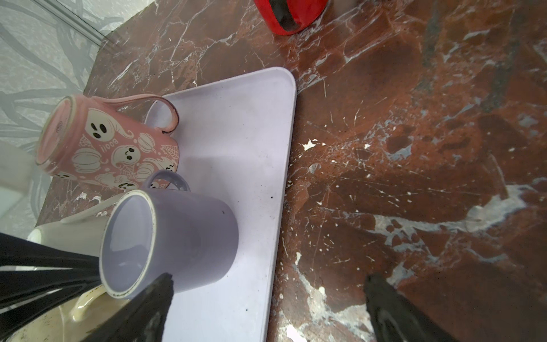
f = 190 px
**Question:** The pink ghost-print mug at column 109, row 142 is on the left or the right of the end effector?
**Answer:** left

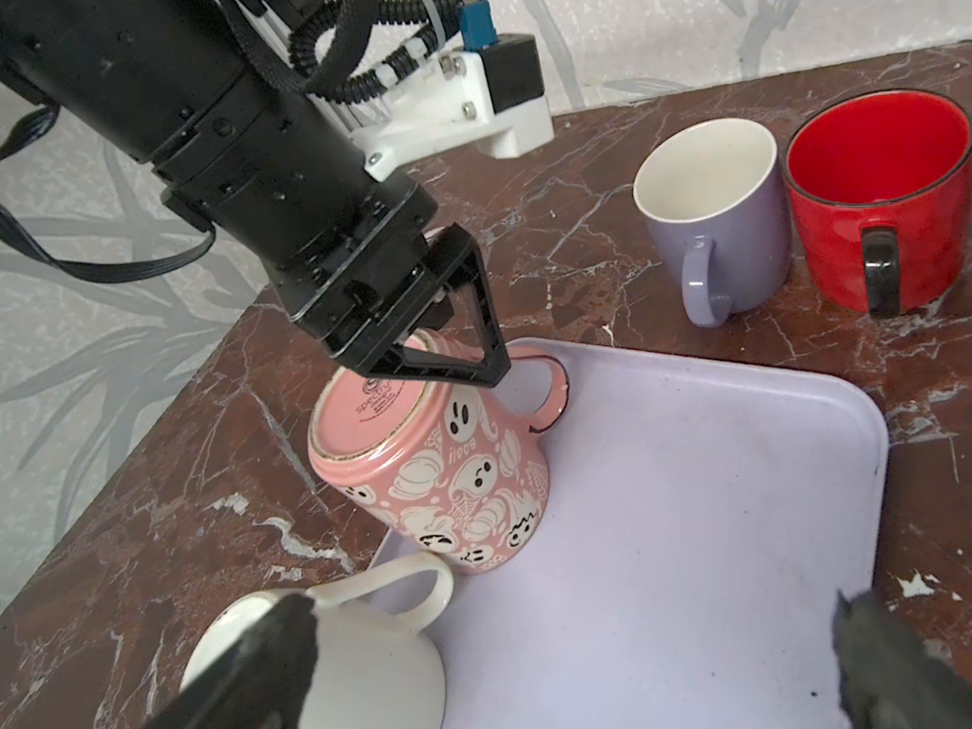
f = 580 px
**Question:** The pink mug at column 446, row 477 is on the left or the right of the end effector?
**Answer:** left

